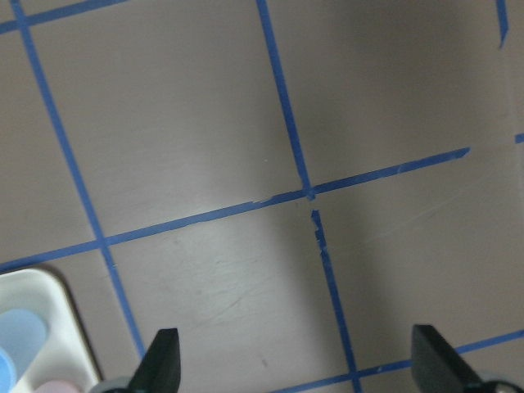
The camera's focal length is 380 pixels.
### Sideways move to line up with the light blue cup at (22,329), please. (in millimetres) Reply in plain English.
The side-to-side move that centers the gripper on the light blue cup at (22,329) is 298 millimeters left.

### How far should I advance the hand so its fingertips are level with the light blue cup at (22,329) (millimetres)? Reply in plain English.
Depth-wise, along the approach, the light blue cup at (22,329) lies in front of the fingers by 268 millimeters.

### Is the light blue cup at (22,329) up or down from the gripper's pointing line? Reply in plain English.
To aim directly at the light blue cup at (22,329), the end effector must shift, in its own frame, down.

